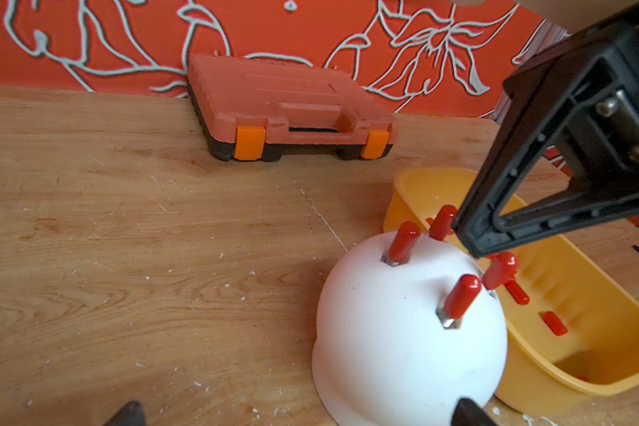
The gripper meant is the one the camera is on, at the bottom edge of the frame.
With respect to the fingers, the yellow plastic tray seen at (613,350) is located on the right.
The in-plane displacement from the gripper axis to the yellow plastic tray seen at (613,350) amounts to 28.5 cm right and 16.1 cm down.
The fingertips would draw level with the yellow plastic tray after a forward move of 17.4 cm.
